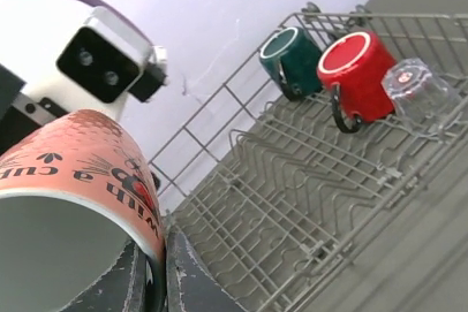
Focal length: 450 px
If the photo were rotated 180 degrees, which side of the orange-lined mug at (46,221) would the red mug at (353,66) be on, right or left? left
If I tell someone to run a cable straight from the camera to one object, which needs more cable, the orange-lined mug at (46,221) or the dark green mug at (289,55)? the dark green mug
A tool is carried from the orange-lined mug at (46,221) straight over to the red mug at (353,66). Does it head left or right in the picture? right
